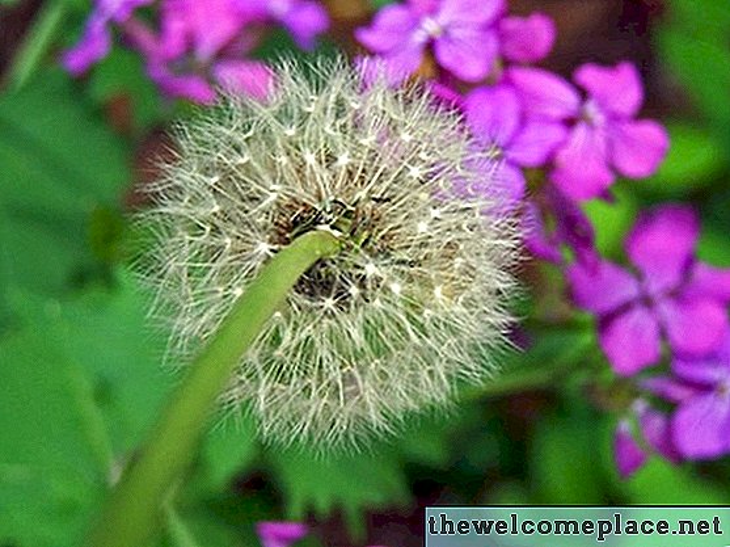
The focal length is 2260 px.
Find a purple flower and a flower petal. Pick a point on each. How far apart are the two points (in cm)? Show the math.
Purple flower: pixel (595, 126), depth ≈ 29.8 cm
Flower petal: pixel (663, 245), depth ≈ 32.1 cm
Difference in the image plane ≈ 2.0 cm
Depth difference = 32.1 - 29.8 = 2.3 cm
Total distance = √(difference in the image plane² + depth difference²) = √(2.0² + 2.3²) = 3.0 cm
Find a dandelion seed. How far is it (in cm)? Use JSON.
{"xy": [353, 291], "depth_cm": 23.5}
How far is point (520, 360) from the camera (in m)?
0.322
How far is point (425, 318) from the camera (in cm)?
24.2
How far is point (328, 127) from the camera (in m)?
0.245
